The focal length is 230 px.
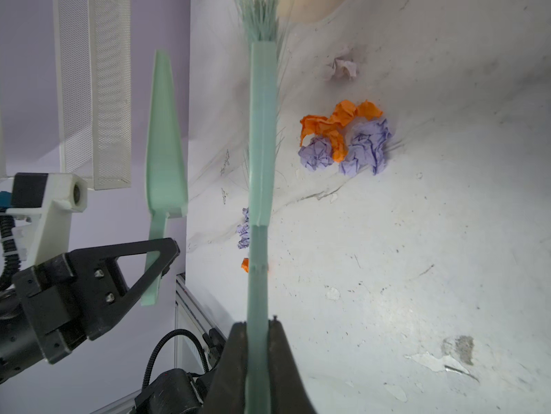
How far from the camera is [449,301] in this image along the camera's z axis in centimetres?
18.0

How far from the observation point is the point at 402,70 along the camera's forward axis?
19.3cm

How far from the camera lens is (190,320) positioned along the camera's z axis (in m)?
0.559

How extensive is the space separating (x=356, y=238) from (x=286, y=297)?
0.414 feet

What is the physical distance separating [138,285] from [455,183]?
0.256m

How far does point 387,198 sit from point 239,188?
22.6 cm

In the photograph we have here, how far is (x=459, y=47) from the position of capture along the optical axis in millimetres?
167

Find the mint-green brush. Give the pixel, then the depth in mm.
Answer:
(262, 143), 85 mm

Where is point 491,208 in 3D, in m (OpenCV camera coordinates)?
(0.136, 0.001, 0.161)

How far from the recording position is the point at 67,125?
38.1 centimetres

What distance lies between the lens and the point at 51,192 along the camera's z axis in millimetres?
185

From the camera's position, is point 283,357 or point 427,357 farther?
point 427,357

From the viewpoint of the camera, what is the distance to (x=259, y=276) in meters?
0.094

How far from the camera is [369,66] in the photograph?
0.211 metres

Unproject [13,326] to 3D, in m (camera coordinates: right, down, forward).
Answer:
(-0.198, 0.085, 0.160)

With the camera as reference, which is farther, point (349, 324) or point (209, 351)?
point (209, 351)

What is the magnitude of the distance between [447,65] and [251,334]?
0.206m

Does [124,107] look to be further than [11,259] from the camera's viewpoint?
Yes
